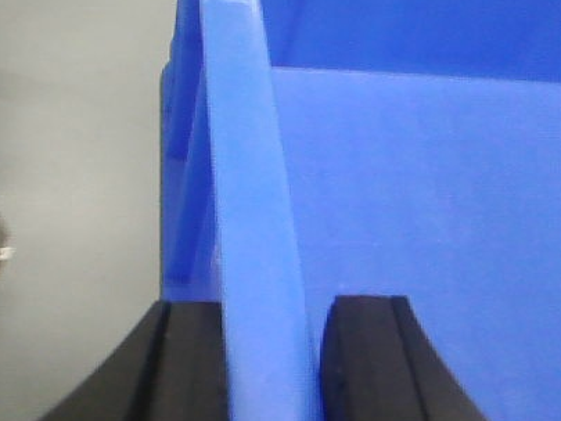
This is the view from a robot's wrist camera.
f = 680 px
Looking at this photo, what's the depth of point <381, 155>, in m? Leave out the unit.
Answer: 0.364
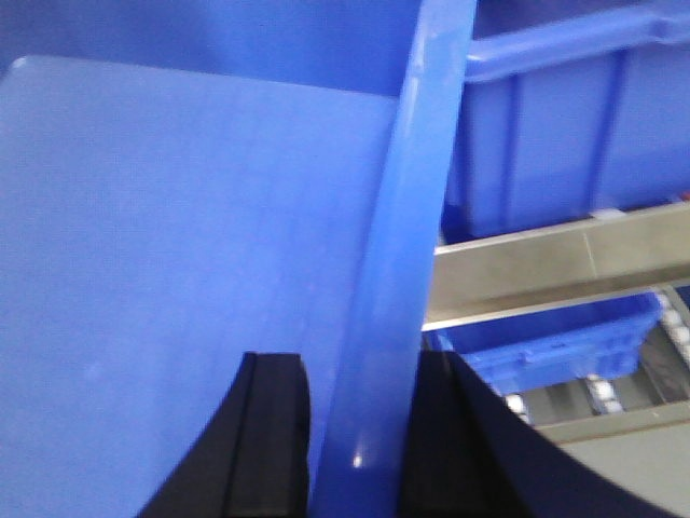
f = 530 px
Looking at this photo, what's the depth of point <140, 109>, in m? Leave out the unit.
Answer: 0.339
